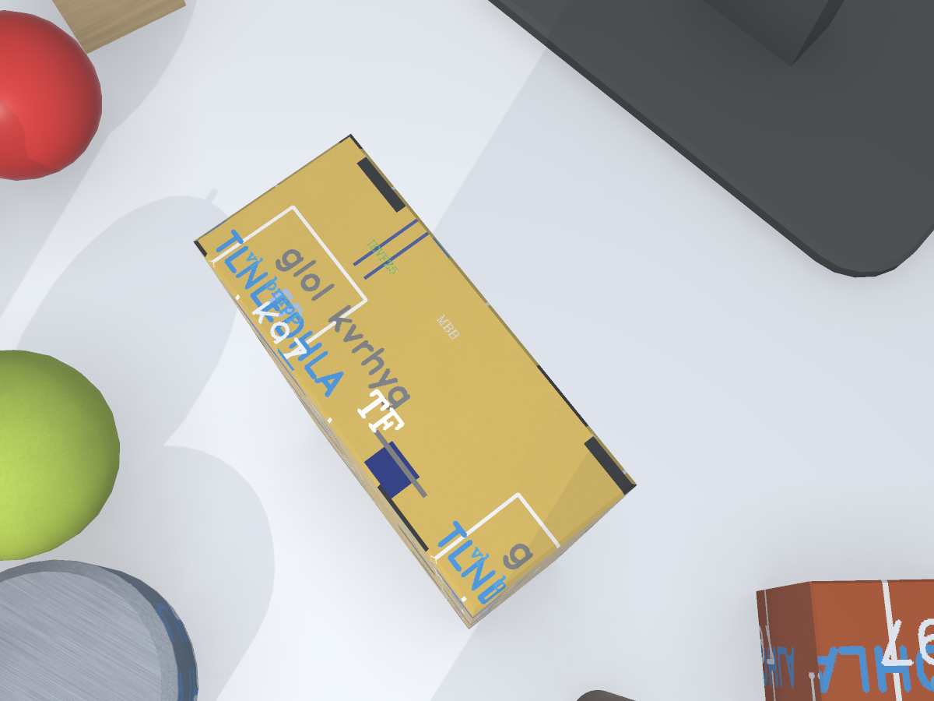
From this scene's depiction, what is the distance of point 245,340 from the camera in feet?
1.31

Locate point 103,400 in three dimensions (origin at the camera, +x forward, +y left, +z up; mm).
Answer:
(361, 124, -17)

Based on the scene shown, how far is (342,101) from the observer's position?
42.6cm

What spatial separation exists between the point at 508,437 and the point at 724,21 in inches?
11.13

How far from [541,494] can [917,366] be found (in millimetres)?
251

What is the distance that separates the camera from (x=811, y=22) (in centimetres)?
39.1

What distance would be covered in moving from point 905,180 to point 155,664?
0.32 m

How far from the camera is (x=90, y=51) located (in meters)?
0.43

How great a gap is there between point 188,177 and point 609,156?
166 millimetres

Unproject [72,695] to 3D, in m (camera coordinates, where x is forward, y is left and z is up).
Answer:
(0.331, 0.123, -0.108)

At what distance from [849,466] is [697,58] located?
0.553ft

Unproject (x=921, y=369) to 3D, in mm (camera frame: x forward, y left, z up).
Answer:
(396, -170, -7)

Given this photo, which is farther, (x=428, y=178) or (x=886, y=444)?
(x=428, y=178)

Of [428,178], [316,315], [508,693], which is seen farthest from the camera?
[428,178]

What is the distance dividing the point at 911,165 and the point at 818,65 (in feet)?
0.18

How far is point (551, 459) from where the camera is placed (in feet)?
0.66

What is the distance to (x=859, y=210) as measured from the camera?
0.40 meters

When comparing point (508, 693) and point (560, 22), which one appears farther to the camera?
point (560, 22)

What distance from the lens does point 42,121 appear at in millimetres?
374

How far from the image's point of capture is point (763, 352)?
1.306ft

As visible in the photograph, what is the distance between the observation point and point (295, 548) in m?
0.38

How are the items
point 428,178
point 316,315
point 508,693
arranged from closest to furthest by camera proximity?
point 316,315 → point 508,693 → point 428,178
